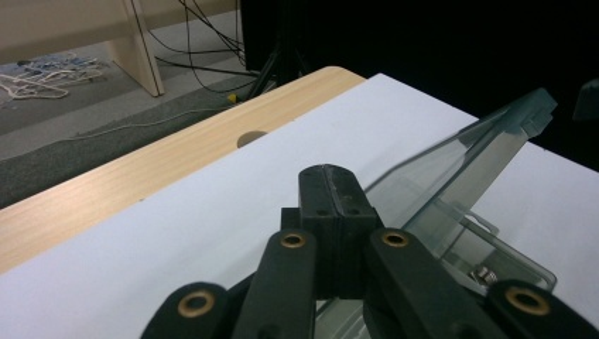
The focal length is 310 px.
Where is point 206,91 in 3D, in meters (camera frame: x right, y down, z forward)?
(-0.487, -0.418, 1.636)

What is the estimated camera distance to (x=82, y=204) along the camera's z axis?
309 millimetres

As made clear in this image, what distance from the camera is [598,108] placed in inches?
7.54

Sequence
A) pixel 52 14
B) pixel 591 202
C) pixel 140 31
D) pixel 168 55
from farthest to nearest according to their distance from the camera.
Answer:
pixel 168 55 > pixel 140 31 > pixel 52 14 > pixel 591 202

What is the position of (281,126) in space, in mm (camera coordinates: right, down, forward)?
(-20, -53, 382)

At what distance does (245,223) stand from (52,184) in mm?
1236

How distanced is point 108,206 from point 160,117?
4.174 ft

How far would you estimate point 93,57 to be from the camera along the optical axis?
70.65 inches

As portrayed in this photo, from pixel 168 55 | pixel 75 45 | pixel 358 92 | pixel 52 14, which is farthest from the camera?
pixel 168 55

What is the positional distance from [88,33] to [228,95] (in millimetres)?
640

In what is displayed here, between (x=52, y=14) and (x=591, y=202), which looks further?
(x=52, y=14)

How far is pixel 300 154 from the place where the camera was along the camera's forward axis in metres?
0.35

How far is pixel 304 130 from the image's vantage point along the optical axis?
0.38m

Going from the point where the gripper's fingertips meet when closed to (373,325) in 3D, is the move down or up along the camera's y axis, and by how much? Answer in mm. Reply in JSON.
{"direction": "down", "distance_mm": 29}

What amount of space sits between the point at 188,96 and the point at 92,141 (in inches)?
19.51

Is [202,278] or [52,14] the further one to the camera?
[52,14]

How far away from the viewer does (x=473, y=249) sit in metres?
0.24

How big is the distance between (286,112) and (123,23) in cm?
125.5

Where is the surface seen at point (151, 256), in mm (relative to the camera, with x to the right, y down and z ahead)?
(-120, 72, 251)

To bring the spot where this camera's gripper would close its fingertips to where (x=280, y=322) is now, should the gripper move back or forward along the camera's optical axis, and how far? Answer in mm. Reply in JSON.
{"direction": "back", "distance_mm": 66}

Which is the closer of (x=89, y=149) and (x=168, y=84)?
(x=89, y=149)

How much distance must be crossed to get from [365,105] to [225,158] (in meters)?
0.21

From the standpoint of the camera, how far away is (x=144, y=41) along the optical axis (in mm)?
1384

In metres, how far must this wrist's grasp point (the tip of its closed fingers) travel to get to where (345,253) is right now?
0.04

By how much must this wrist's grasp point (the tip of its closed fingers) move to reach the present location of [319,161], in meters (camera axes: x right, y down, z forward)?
(0.014, -0.015, 0.229)

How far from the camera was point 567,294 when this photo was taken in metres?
0.25

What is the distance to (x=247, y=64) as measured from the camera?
4.896ft
